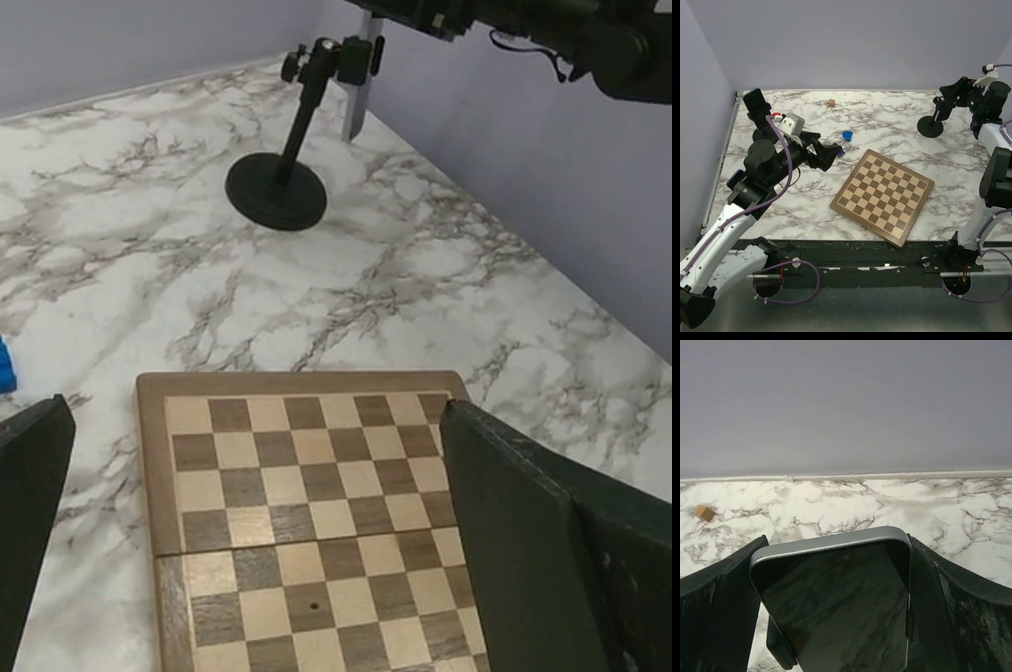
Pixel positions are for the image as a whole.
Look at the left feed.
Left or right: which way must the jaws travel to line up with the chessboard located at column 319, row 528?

Easy: right.

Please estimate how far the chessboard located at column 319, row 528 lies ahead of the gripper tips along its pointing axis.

Approximately 111 millimetres.

